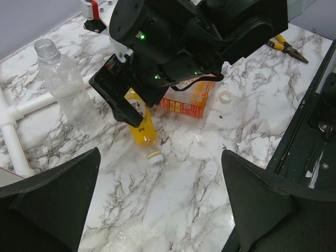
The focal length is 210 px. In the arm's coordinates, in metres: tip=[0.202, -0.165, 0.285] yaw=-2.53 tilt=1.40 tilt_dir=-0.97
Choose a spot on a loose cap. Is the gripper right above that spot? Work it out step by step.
Loose cap: pixel (225, 96)
Where the gripper would land: (164, 211)
Offset right in the image ~ 0.152 m
Offset up in the image ~ 0.267 m
Image right, in the arm's axes = (cos(yaw), sin(yaw)) = (cos(-2.53), sin(-2.53)) = (-0.819, -0.574)
Image up, in the arm's axes = (-sin(yaw), cos(yaw)) = (0.574, -0.819)
Move = offset right * image right + offset up * image up = 0.152 * (-0.819, -0.574) + 0.267 * (0.574, -0.819) = (0.029, -0.306) m
Target = tip + move = (0.202, -0.165) + (0.029, -0.306) = (0.231, -0.471) m
Length of the move = sqrt(0.029**2 + (-0.306)**2) = 0.307 m
Lined up (within 0.02 m)? 0.307 >= 0.02, so no
